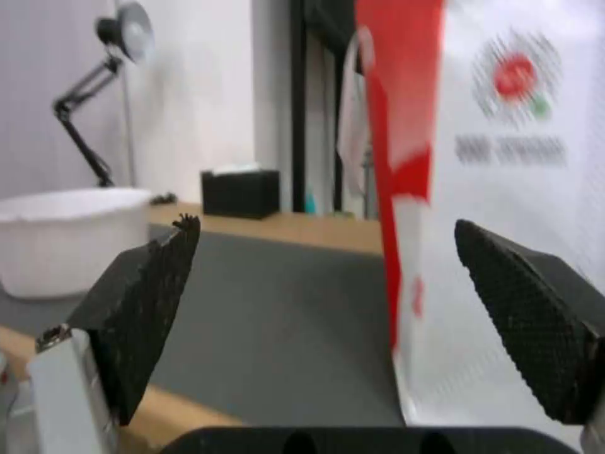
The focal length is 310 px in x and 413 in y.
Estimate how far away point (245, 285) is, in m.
0.476
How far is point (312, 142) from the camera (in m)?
1.285
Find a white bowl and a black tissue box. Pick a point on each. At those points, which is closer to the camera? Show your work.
White bowl: pixel (62, 238), depth ≈ 40.3 cm
Black tissue box: pixel (249, 194), depth ≈ 83.3 cm
Compare the depths: 40.3 < 83.3
Answer: white bowl
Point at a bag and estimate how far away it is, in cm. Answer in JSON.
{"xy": [486, 90], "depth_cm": 21.0}
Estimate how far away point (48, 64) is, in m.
1.128
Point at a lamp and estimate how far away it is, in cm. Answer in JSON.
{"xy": [129, 33], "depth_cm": 84.4}
